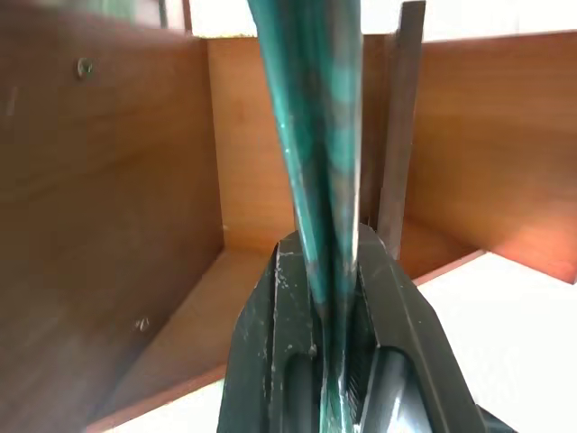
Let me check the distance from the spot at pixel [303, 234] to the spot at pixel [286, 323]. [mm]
16 millimeters
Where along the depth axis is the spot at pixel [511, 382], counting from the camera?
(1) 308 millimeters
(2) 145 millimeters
1
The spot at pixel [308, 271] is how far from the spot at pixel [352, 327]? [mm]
14 millimeters
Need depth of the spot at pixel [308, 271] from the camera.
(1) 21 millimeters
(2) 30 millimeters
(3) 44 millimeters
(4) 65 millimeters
4
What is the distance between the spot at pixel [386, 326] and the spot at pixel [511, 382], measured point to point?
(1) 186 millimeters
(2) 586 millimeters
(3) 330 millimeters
3
